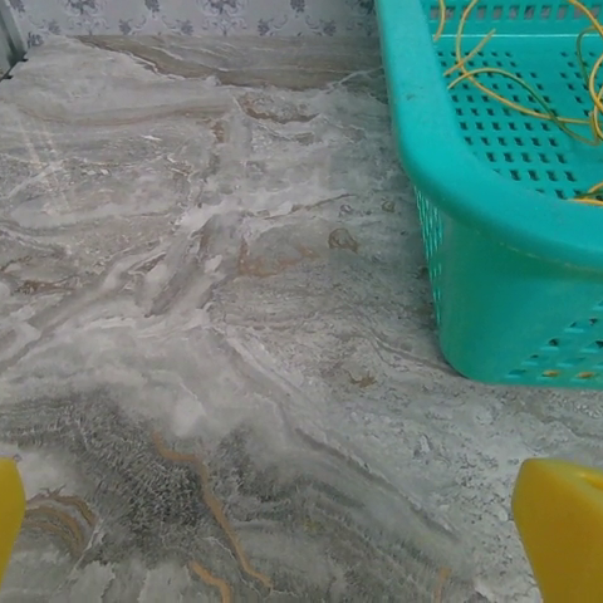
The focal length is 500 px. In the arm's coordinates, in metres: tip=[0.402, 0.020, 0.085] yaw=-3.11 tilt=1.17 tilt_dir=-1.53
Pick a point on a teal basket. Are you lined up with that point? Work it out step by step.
Teal basket: pixel (544, 277)
Spot straight below the gripper: (273, 575)
Gap right in the picture ≈ 0.063 m
Gap up in the picture ≈ 0.042 m
Picture right, in the arm's axes = (cos(yaw), sin(yaw)) = (cos(-3.11), sin(-3.11)) = (-1.000, -0.032)
Picture up, in the arm's axes = (-sin(yaw), cos(yaw)) = (0.032, -1.000)
Move = gap right * picture right + gap up * picture up = 0.063 * (-1.000, -0.032) + 0.042 * (0.032, -1.000) = (-0.062, -0.044) m
Target = tip + move = (0.402, 0.020) + (-0.062, -0.044) = (0.340, -0.024) m
Length of the move = sqrt((-0.062)^2 + (-0.044)^2) = 0.076 m
Lined up (within 0.02 m)? 0.076 >= 0.02, so no
